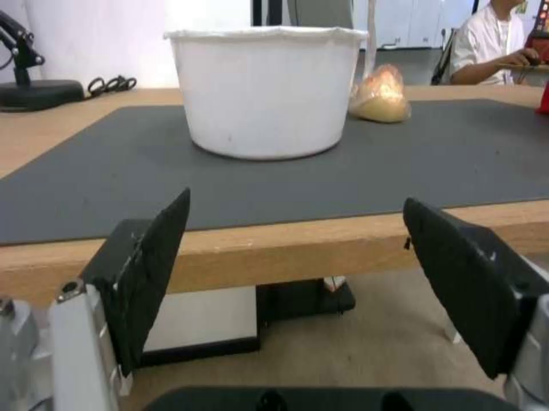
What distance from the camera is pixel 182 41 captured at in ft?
0.897

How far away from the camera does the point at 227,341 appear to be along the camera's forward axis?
1.076m

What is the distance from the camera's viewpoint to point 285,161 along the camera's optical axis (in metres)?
0.300

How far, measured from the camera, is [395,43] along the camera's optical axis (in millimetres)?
2699

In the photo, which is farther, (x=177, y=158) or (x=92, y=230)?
(x=177, y=158)

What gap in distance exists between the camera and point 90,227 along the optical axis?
0.656 feet

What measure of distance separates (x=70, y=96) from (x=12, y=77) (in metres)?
0.255

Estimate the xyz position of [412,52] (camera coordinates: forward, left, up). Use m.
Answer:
(2.926, -1.488, 1.264)

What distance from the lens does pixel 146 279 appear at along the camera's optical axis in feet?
0.300

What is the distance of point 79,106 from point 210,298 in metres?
0.638

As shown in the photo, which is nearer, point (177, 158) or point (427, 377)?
point (177, 158)

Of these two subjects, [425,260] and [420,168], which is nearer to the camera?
[425,260]

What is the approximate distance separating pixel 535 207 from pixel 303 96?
0.709 ft

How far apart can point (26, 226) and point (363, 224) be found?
250mm

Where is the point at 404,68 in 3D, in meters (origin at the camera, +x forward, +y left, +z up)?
(2.976, -1.423, 1.157)

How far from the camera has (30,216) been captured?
8.27 inches

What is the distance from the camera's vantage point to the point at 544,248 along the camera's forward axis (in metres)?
0.229
